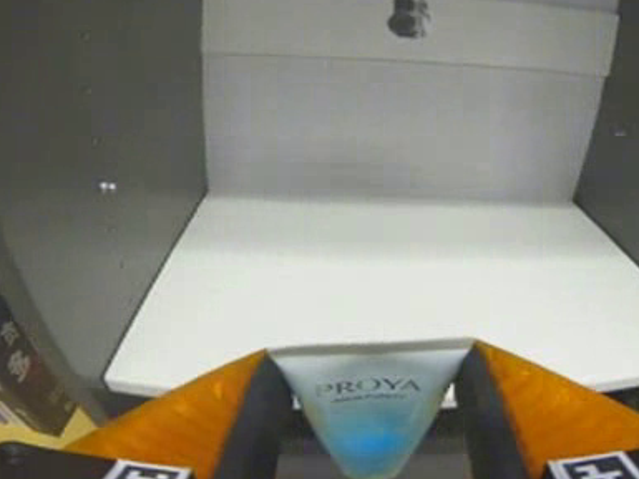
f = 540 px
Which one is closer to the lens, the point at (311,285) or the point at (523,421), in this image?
The point at (523,421).
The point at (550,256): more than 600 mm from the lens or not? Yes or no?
No.
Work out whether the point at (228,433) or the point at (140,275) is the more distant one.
The point at (140,275).
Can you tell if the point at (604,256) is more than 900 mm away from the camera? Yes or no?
No.
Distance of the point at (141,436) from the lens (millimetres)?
110 mm.
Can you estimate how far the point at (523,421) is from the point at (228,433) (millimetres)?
66 mm.
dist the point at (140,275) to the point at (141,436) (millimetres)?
256 mm.
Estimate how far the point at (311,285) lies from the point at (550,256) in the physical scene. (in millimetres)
209 mm.
